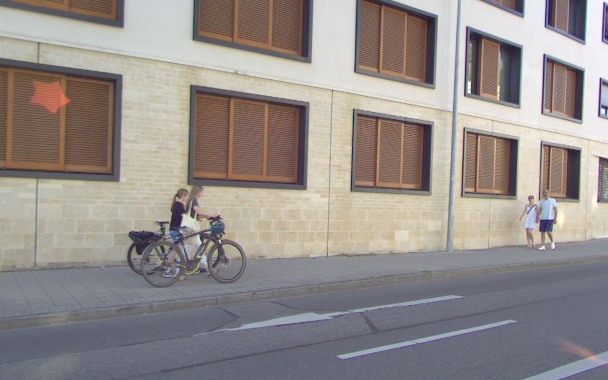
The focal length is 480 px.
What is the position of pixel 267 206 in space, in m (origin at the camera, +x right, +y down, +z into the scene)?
(-0.88, 0.38, 11.21)

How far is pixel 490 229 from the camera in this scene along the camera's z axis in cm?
1603

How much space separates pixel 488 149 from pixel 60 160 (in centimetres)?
1304

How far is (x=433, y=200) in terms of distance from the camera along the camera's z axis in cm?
1435

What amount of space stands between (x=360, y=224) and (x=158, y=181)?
18.1 ft

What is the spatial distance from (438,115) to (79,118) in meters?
9.97

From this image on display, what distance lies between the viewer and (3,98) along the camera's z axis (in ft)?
28.4

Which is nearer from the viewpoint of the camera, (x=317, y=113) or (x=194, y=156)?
(x=194, y=156)

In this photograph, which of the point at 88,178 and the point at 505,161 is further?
the point at 505,161

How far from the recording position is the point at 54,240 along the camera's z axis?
890cm

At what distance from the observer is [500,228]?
1634 cm

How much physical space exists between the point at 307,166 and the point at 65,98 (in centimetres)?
556

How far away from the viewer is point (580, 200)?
65.0 ft

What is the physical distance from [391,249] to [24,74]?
9686 mm

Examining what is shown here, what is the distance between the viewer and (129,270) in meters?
8.56

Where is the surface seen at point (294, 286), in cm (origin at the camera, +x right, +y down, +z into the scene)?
(-17, 158, 812)

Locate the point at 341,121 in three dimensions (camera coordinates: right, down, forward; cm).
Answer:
(97, -169, 1237)

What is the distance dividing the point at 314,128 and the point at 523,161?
921cm

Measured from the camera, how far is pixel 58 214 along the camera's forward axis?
8.96m

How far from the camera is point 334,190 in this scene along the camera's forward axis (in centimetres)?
1224

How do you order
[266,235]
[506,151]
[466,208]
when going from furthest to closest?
[506,151]
[466,208]
[266,235]

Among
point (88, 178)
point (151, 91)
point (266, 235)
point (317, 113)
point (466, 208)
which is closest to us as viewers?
point (88, 178)

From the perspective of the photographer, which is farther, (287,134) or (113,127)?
(287,134)
